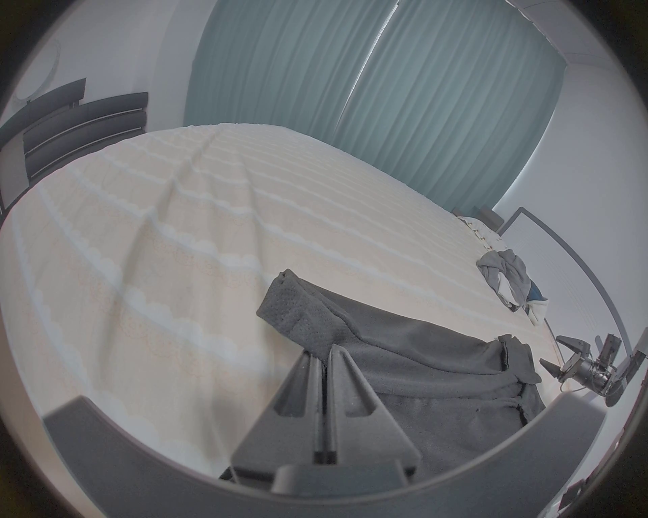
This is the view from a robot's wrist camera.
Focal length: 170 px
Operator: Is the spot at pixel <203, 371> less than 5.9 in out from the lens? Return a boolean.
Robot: True
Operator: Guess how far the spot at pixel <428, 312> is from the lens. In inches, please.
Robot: 8.7 in.
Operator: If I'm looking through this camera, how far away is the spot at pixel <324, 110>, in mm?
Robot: Estimated at 1146 mm.
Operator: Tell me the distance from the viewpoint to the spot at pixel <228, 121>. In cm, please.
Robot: About 128.1 cm from the camera.
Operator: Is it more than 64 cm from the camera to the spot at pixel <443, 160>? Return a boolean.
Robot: True
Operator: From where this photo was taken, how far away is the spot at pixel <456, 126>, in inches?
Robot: 38.6 in.
